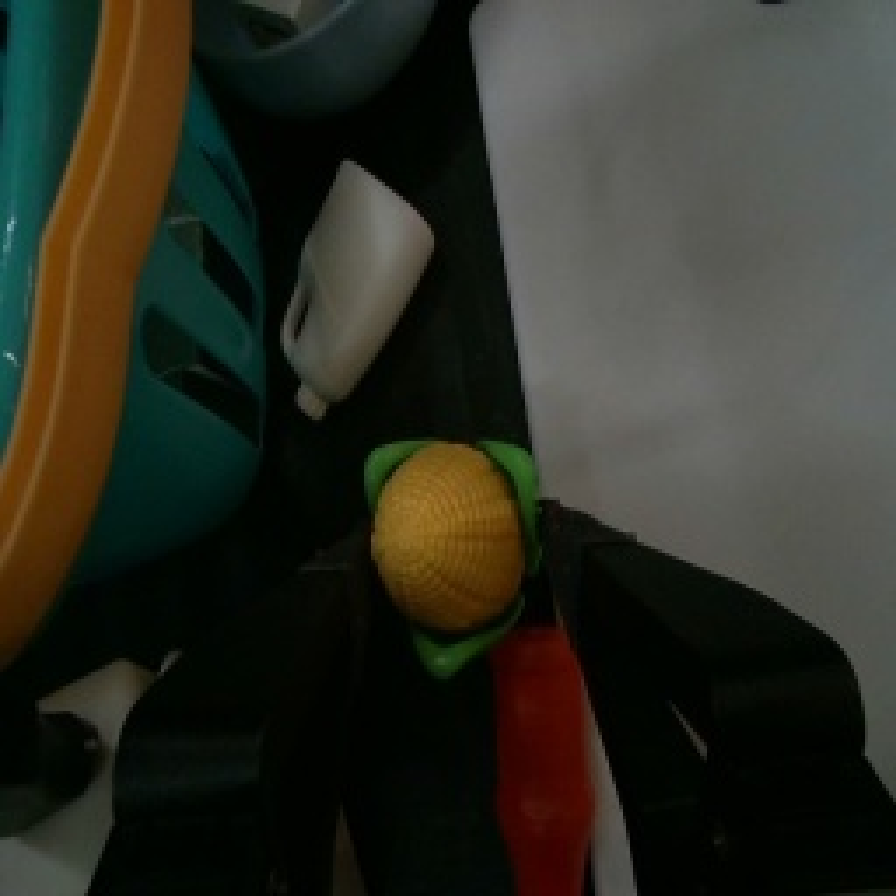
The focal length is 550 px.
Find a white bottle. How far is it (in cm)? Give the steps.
Pixel: (365, 253)
Opposite edges: (297, 274), (398, 321)
Span in the image = √((398 − 297)² + (321 − 274)²) = 111 px
Actual span ≈ 4.0 cm
Distance = focal length × actual span ÷ span in the image = 550 × 4.0 ÷ 111 = 19.8 cm
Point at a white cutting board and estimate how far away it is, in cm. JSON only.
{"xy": [698, 197], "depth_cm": 18.6}
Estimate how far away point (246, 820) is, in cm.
6.9
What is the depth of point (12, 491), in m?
0.10
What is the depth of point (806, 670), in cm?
7.3
